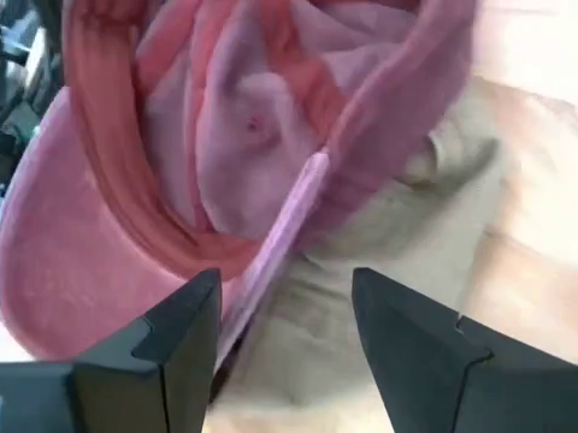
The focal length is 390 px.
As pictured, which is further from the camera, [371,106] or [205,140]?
[205,140]

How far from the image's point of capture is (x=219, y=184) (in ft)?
0.552

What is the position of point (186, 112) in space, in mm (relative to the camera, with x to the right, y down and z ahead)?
(-48, -48, 178)

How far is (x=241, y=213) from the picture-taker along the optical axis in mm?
170

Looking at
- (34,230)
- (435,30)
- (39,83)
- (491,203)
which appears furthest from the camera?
(39,83)

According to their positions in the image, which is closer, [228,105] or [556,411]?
[556,411]

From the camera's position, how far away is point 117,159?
7.62 inches

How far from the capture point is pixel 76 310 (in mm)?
181

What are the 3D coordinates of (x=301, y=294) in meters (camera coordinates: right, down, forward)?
(0.005, 0.034, 0.171)

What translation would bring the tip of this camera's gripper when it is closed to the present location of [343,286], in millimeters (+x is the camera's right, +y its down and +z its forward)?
(22, 9, 53)

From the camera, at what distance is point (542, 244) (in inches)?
5.15

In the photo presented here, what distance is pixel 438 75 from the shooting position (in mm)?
126

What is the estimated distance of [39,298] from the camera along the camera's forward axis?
180 millimetres

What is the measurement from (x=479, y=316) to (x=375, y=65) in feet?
0.309

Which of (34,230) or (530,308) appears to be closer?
(530,308)

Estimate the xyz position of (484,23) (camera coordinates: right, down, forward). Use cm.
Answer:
(7.4, -7.3, 15.4)

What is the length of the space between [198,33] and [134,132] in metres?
0.063

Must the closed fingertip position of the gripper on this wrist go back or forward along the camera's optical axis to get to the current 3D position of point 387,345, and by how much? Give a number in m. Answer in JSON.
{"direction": "back", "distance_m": 0.023}

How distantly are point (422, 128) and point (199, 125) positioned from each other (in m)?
0.089

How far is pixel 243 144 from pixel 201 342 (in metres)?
0.098

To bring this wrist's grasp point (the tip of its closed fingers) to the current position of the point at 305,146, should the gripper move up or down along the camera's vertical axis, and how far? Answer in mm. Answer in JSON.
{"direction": "up", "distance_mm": 47}

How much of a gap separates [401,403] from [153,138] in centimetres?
17.1

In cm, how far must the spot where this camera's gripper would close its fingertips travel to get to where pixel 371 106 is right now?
6.2

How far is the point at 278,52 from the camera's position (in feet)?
0.514

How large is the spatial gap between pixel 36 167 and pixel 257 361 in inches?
5.60

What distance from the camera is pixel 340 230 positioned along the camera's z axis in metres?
0.163

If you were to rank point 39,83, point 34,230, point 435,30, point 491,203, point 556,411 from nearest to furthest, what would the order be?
point 556,411
point 435,30
point 491,203
point 34,230
point 39,83
